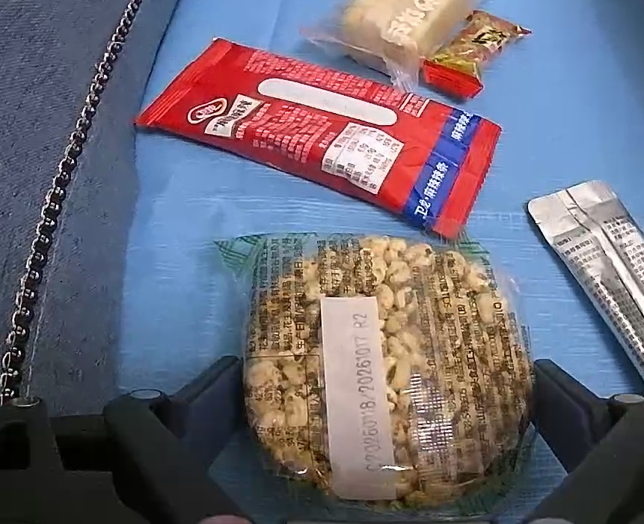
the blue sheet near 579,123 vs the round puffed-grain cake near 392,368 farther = The blue sheet.
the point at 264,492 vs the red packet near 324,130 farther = The red packet near 324,130.
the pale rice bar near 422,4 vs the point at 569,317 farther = The pale rice bar near 422,4.
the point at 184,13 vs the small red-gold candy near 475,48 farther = The point at 184,13.
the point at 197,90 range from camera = 22.7 cm.
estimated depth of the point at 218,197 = 20.5 cm.
